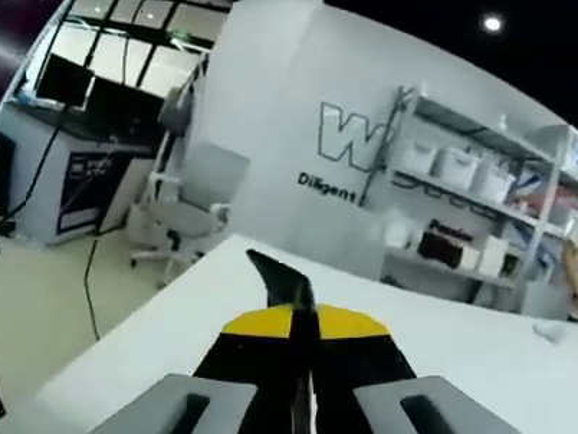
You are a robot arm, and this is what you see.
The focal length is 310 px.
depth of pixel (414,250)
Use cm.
206 cm.
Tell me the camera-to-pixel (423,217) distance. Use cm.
260 cm.
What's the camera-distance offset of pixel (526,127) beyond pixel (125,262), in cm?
46 cm.
